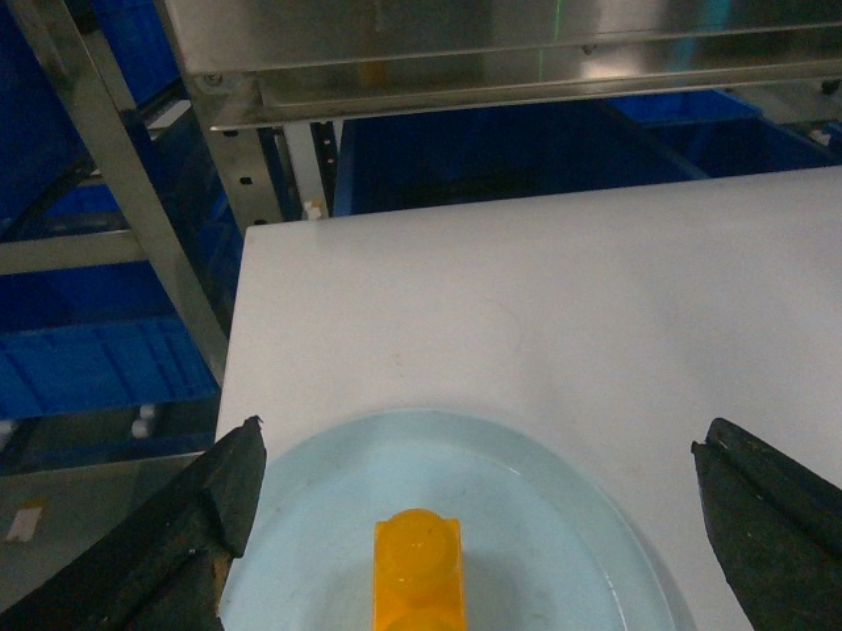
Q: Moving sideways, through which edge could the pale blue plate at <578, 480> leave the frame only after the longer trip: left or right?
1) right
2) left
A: 2
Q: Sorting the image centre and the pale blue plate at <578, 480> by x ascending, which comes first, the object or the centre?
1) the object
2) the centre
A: 2
